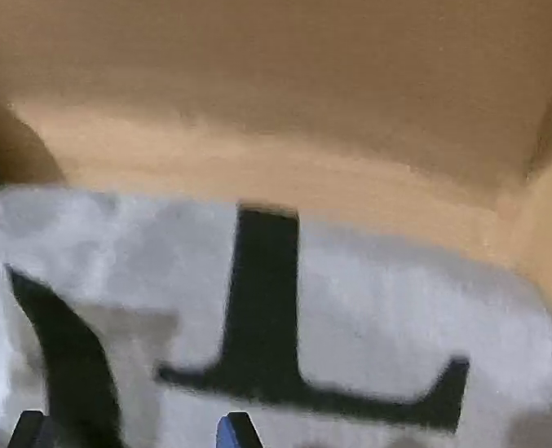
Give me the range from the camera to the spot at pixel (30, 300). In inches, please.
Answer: Approximately 9.6 in.
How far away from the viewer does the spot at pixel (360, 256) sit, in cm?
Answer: Approximately 31.1 cm.
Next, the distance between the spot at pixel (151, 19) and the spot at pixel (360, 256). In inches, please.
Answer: Approximately 7.8 in.
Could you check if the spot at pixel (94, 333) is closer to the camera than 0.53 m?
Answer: Yes.
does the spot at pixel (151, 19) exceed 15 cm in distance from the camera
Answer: Yes.
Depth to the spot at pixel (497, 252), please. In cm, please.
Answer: Approximately 38.1 cm.
